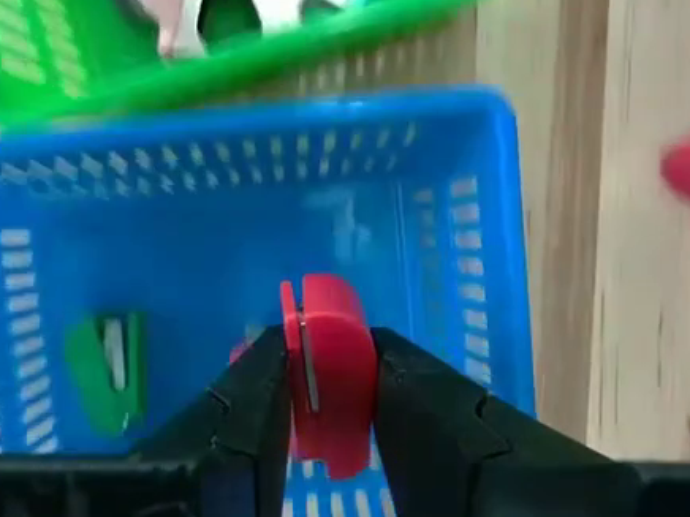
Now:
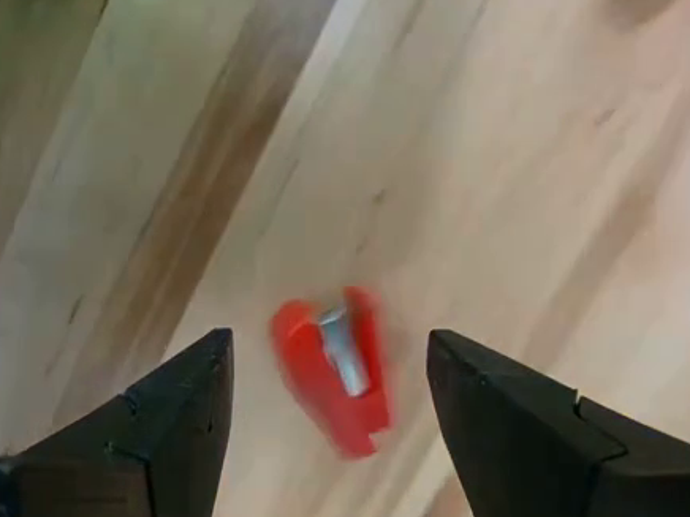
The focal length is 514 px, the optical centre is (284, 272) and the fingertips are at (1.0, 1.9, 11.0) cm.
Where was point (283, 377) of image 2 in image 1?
[678, 198]
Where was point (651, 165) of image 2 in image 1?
out of view
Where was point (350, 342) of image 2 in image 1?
out of view
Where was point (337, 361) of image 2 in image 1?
out of view
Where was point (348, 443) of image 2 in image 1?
out of view
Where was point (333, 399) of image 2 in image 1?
out of view
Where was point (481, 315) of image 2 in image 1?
out of view
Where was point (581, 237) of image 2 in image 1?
out of view
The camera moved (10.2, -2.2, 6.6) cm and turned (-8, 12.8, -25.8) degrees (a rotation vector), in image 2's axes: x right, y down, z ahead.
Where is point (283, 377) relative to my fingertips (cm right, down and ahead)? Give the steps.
Match in image 1: (678, 198)
Lens distortion: small
With the camera's turn undone = (678, 198) rotated by (8, -12.8, 25.8) degrees = (533, 275)
Parallax in x = 533 - 283 = 250 px
Pixels from centre = 533 - 284 = 249 px
Depth = (focal length * move right - pixels from centre * move ahead) / parallax = (514 * 10.2 - 249 * 6.6) / 250 = (5242.8 - 1643.4) / 250 = 3599.4 / 250 = 14.4 cm
Right of the camera = (x - centre x) * depth / focal length = (283 - 284) * 14.4 / 514 = 0.0 cm
Down from the camera = (y - centre y) * depth / focal length = (377 - 272) * 14.4 / 514 = 2.9 cm
From the fingertips = (right, down, depth) - fingertips = (0.0, 2.9, 14.4) - (1.0, 1.9, 11.0) = (-1.0, 1.0, 3.4) cm
Between the fingers? no
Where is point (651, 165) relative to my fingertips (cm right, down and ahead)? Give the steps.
Match in image 1: out of view, so can't triangulate
Depth ≈ 13.6 cm
Right of the camera = (x - centre x) * depth / focal length = (651 - 284) * 13.6 / 514 = 9.7 cm
Down from the camera = (y - centre y) * depth / focal length = (165 - 272) * 13.6 / 514 = -2.8 cm
From the fingertips = (right, down, depth) - fingertips = (9.7, -2.8, 13.6) - (1.0, 1.9, 11.0) = (8.7, -4.7, 2.6) cm
Between the fingers? no
